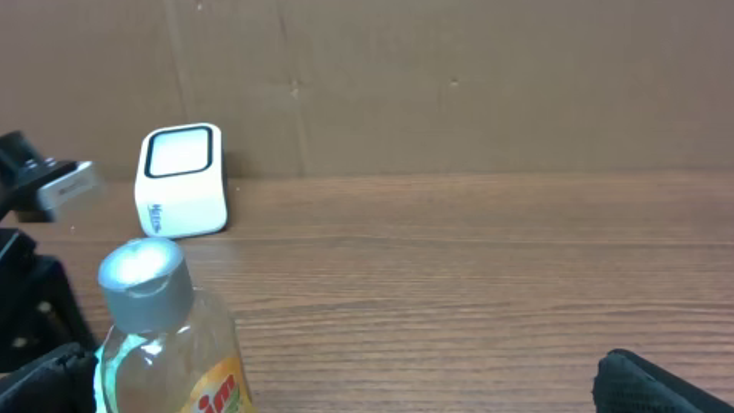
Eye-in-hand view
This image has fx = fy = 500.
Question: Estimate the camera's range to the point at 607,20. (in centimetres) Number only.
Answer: 52.7

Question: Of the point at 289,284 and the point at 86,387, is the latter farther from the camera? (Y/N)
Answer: N

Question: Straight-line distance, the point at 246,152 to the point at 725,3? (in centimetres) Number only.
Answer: 56.6

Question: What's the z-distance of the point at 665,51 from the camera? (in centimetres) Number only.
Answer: 53.3

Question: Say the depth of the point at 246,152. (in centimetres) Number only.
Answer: 65.8

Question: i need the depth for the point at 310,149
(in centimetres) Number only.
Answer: 64.3

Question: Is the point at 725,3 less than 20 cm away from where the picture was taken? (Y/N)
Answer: N

